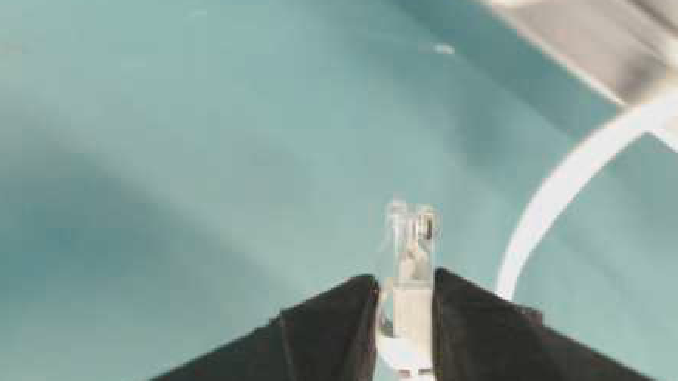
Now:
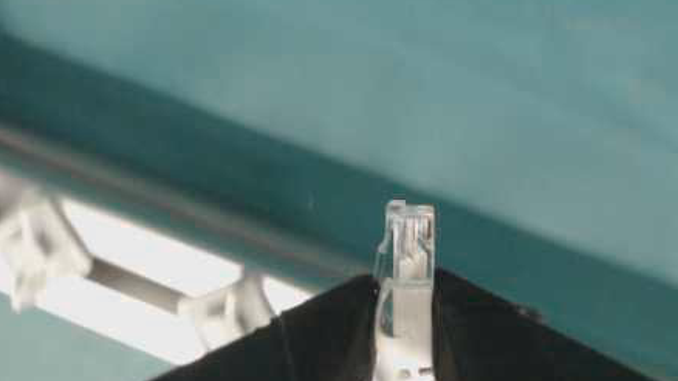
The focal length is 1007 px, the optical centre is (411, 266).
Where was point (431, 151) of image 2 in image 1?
out of view
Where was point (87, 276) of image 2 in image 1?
out of view
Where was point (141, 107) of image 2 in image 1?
out of view
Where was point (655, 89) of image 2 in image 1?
out of view
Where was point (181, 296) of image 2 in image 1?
out of view
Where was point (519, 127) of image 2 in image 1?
out of view
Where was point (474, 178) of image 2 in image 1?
out of view
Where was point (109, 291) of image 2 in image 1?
out of view
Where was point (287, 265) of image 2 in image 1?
out of view
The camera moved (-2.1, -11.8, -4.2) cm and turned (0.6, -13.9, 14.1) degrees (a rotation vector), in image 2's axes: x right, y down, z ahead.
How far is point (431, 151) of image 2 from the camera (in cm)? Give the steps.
Match in image 1: out of view, so can't triangulate
Depth by eye ≈ 23.3 cm
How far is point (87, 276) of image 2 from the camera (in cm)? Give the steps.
Match in image 1: out of view, so can't triangulate
Depth by eye ≈ 23.2 cm
